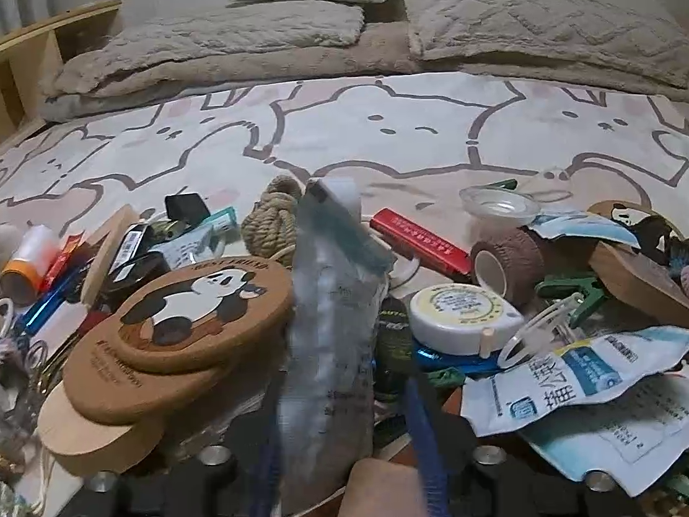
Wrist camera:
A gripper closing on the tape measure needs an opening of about 5.6 centimetres.
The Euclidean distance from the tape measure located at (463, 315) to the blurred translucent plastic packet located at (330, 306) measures 9.3 centimetres.
